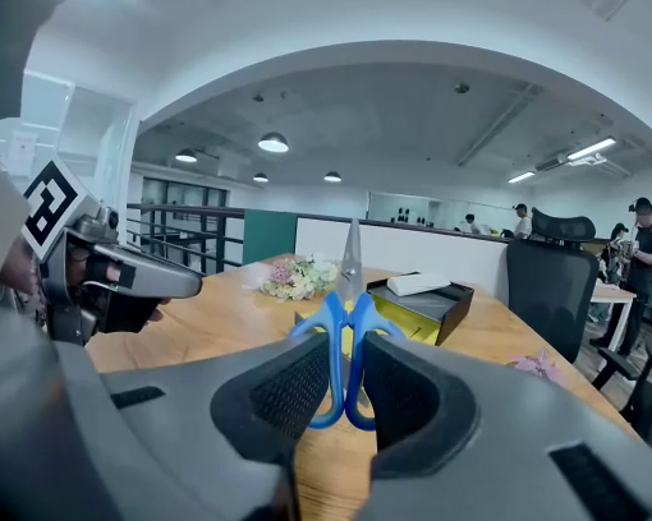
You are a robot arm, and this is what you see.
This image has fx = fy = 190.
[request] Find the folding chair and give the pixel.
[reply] Not visible
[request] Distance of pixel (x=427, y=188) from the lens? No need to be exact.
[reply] About 15 feet
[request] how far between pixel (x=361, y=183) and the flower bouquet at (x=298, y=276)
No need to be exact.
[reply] About 17 feet
